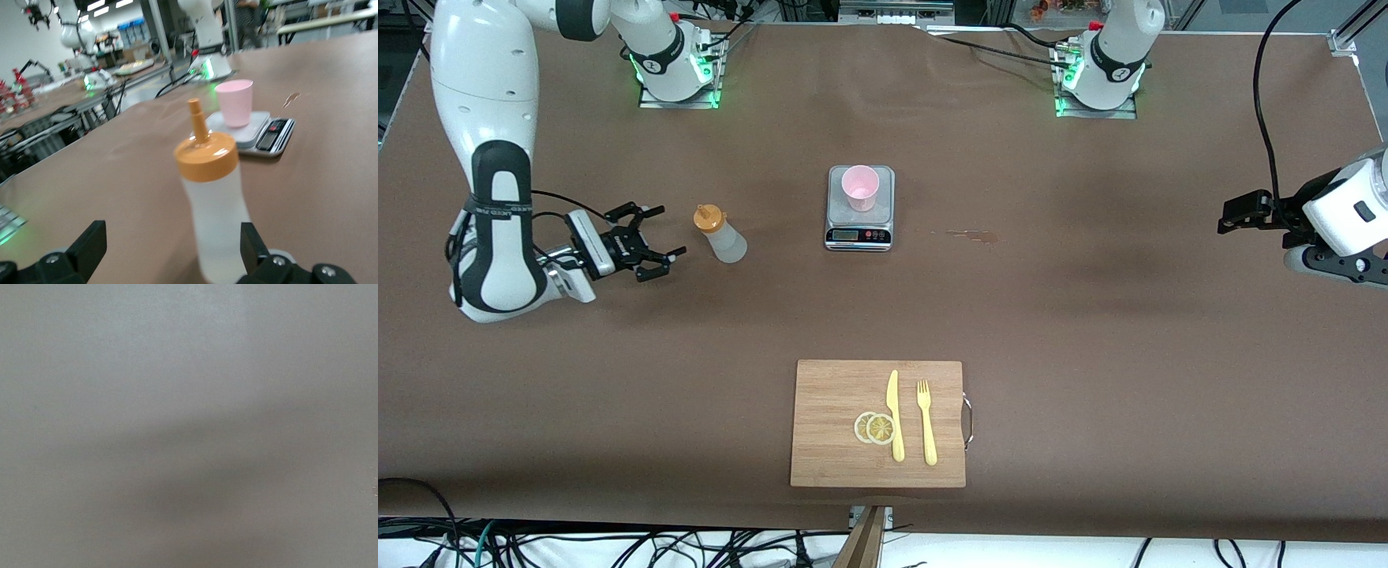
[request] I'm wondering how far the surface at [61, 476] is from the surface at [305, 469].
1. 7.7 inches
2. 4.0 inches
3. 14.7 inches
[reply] 3. 14.7 inches
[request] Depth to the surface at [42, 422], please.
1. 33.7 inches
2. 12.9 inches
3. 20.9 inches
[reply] 3. 20.9 inches
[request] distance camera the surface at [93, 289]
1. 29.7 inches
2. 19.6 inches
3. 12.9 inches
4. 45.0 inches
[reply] 2. 19.6 inches
